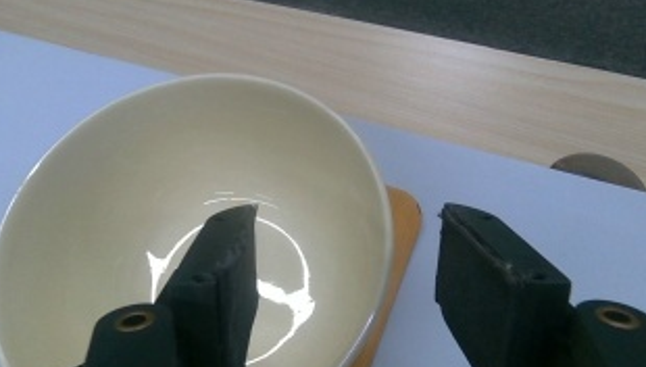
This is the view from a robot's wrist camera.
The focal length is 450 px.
I'm trying to figure out if point (451, 261) or point (411, 17) is closer to the camera. Which? Use a full sentence.
Answer: Looking at point (451, 261) and point (411, 17), the camera sits closer to point (451, 261).
How far back from the lens is point (51, 113)? Use a full sentence.
Answer: The range from the camera to point (51, 113) is 24.9 centimetres.
Range to point (528, 343)? Use a full sentence.
Answer: Seen from the camera, point (528, 343) lies at a depth of 7.0 centimetres.
what depth is point (299, 42) at
Use a full sentence.
Answer: Looking through the camera, point (299, 42) is about 29.6 centimetres away.
depth of point (192, 130)
Use a full sentence.
Answer: The depth at point (192, 130) is 17.1 centimetres.
